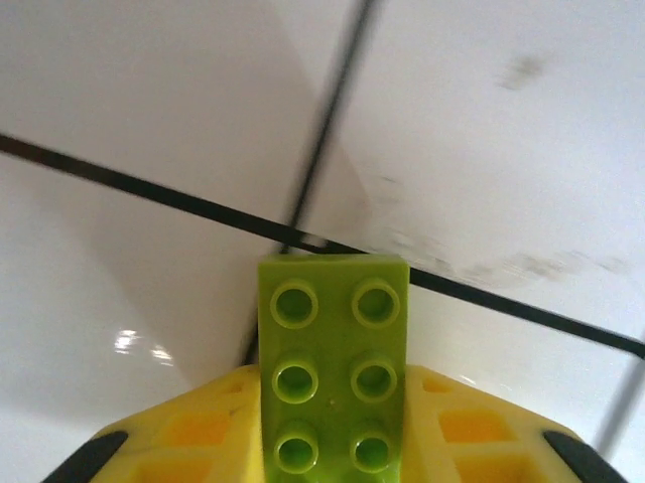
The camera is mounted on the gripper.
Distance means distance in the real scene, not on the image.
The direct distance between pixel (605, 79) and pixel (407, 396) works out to 8 centimetres.
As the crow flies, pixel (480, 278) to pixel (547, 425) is 4 centimetres.
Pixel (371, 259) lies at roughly 8 centimetres from the camera.
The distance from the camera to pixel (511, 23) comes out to 9 centimetres.
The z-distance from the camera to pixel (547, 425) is 6 centimetres.
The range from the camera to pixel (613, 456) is 11 centimetres.
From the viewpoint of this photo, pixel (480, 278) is 10 centimetres away.
